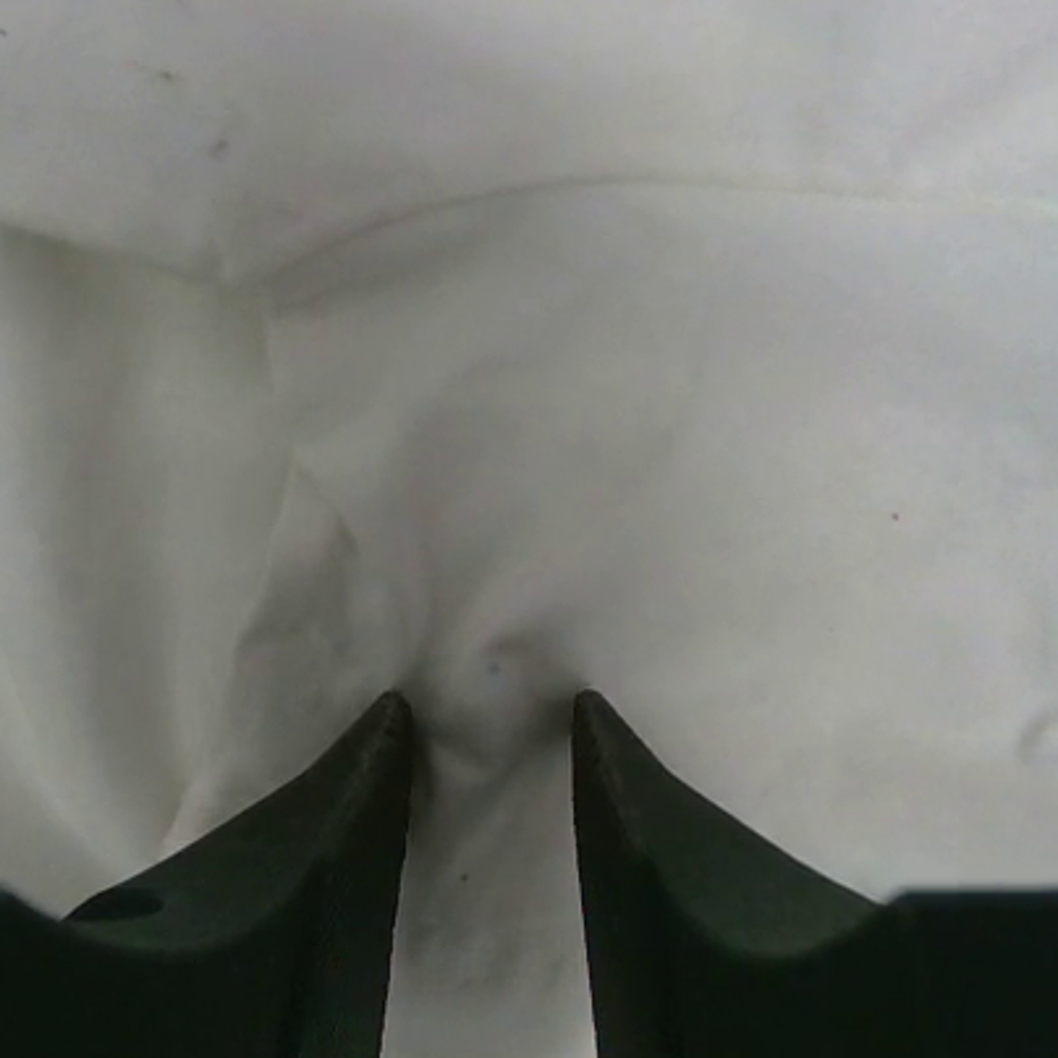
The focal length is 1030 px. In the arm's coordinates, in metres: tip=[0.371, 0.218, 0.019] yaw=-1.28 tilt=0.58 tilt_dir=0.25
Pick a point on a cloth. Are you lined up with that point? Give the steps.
Cloth: at (786, 346)
Where the gripper would land: (488, 713)
Error right in the picture ≈ 0.040 m
Error up in the picture ≈ 0.052 m
Picture right, in the arm's axes = (cos(yaw), sin(yaw)) = (cos(-1.28), sin(-1.28)) = (0.287, -0.958)
Picture up, in the arm's axes = (-sin(yaw), cos(yaw)) = (0.958, 0.287)
Move = error right × picture right + error up × picture up = 0.040 × (0.287, -0.958) + 0.052 × (0.958, 0.287) = (0.061, -0.023) m
Goal = tip + move = (0.371, 0.218) + (0.061, -0.023) = (0.432, 0.195) m
Distance to move = √(0.061² + (-0.023)²) = 0.065 m
Lined up (within 0.02 m)? 0.065 ≥ 0.02, so no
